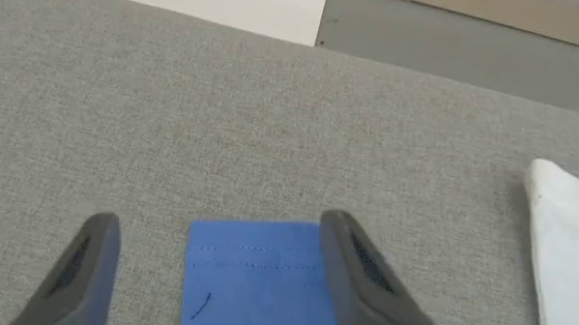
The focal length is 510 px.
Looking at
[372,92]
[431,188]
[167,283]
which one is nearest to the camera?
[167,283]

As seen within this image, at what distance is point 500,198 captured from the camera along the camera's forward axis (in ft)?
0.850

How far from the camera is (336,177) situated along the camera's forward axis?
0.247m

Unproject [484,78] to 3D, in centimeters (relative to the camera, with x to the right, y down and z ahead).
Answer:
(27.4, -12.1, 79.5)

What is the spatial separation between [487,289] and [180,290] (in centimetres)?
13.2

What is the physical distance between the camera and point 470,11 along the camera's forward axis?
83.7 cm

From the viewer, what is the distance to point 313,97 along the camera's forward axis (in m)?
0.271

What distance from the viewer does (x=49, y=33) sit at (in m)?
0.261

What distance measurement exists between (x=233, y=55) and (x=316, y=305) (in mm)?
142

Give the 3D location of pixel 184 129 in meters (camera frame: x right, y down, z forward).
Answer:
(-0.051, -0.016, 0.244)

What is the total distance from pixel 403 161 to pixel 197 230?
107 millimetres

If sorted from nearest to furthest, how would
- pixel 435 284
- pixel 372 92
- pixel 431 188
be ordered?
pixel 435 284, pixel 431 188, pixel 372 92

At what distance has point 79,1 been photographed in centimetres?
27.8

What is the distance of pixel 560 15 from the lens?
81.5cm

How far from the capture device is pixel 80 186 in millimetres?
217

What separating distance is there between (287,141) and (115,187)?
0.086 m

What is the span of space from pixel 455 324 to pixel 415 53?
63.4cm

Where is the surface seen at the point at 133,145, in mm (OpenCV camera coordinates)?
(-74, -9, 233)

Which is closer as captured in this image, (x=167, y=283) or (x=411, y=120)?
(x=167, y=283)

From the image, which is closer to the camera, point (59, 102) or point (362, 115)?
point (59, 102)

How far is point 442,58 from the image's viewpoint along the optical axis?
80.4 cm

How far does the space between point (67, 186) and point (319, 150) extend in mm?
120

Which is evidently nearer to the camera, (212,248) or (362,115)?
(212,248)
